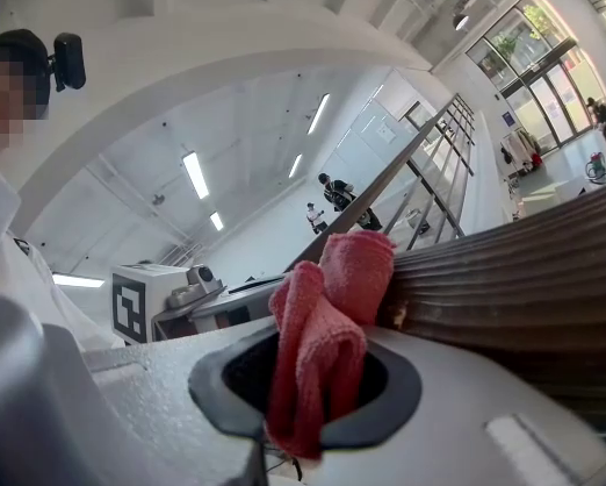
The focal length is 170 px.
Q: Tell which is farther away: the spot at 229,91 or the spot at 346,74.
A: The spot at 346,74.
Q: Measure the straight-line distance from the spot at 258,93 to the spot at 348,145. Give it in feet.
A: 9.8 feet.
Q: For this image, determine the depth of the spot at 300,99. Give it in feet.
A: 11.9 feet.
